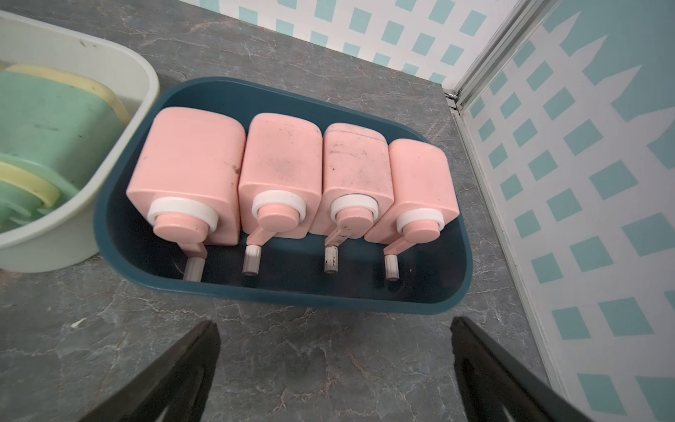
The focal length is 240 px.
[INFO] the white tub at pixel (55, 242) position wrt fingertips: left by 156 mm, up by 11 mm, forward by 45 mm
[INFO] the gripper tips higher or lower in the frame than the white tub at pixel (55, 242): lower
